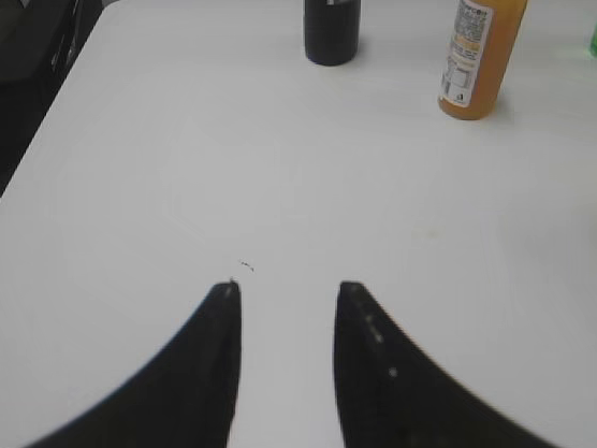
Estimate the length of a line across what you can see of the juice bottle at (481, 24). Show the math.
Real size ≈ 5.2 cm
Opposite edges: (455, 16), (517, 36)
Size in the image = √((517 - 455)² + (36 - 16)²) = 65 px
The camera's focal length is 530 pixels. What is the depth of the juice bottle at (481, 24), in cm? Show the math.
Depth = focal length · real size / size in the image = 530 · 5.2 / 65 = 42.4 cm
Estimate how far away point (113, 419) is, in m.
0.07
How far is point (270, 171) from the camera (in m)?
0.48
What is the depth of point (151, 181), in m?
0.48
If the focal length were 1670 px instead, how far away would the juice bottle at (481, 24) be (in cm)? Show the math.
Depth = focal length · real size / size in the image = 1670 · 5.2 / 65 = 133.6 cm
